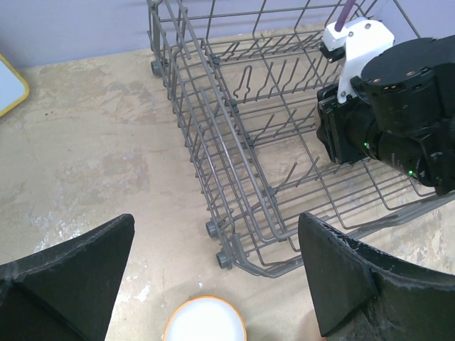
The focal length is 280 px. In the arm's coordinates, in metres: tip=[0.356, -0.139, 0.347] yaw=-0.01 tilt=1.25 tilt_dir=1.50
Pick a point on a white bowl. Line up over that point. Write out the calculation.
White bowl: pixel (206, 317)
Spot straight below the gripper: (183, 269)
Error right in the image ≈ 0.036 m
Error up in the image ≈ -0.069 m
Image right, in the arm's axes = (cos(yaw), sin(yaw)) = (cos(-0.01), sin(-0.01)) = (1.000, -0.010)
Image up, in the arm's axes = (-sin(yaw), cos(yaw)) = (0.010, 1.000)
Move = error right * image right + error up * image up = 0.036 * (1.000, -0.010) + (-0.069) * (0.010, 1.000) = (0.035, -0.069) m
Target = tip + move = (0.356, -0.139) + (0.035, -0.069) = (0.391, -0.208) m
Distance to move = sqrt(0.035^2 + (-0.069)^2) = 0.077 m
Lined up before moving (within 0.02 m)? 0.077 >= 0.02, so no
